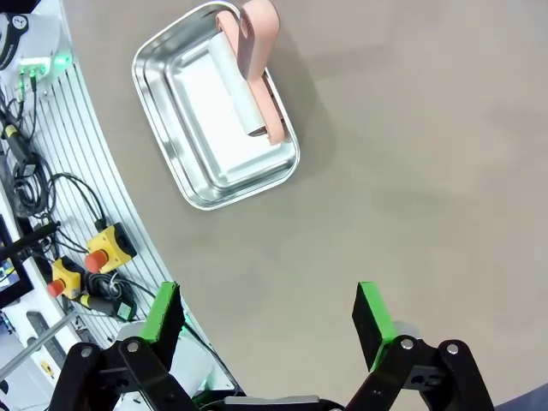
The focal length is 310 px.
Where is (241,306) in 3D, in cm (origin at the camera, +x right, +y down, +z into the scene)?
(-4.5, 12.5, 39.4)

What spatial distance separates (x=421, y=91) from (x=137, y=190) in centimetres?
35.4

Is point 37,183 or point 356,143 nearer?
point 356,143

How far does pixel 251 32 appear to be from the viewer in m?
0.15

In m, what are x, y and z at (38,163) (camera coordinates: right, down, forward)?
(-0.585, -0.116, 0.608)

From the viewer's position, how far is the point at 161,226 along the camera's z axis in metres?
0.39

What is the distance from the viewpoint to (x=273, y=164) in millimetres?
320

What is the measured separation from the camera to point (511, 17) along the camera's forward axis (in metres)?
0.21

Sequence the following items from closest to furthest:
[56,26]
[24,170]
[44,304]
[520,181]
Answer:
[520,181] < [56,26] < [24,170] < [44,304]

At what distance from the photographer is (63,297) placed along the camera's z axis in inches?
27.81

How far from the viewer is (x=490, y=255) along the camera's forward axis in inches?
11.70

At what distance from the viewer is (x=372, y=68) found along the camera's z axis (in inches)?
10.76

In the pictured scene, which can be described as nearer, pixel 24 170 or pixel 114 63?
pixel 114 63

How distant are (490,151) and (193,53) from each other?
1.105 feet

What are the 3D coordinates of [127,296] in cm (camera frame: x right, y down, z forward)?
(-33.2, 19.3, 62.7)

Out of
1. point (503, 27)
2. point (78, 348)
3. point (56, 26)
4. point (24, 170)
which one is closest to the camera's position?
point (78, 348)

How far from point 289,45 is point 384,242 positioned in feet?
0.76

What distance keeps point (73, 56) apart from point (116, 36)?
30.4 cm

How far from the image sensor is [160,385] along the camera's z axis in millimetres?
73

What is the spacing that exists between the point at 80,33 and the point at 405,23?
1.375 ft

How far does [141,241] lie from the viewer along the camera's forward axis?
1.939 ft

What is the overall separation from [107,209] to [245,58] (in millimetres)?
525

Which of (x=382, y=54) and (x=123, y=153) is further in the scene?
(x=123, y=153)
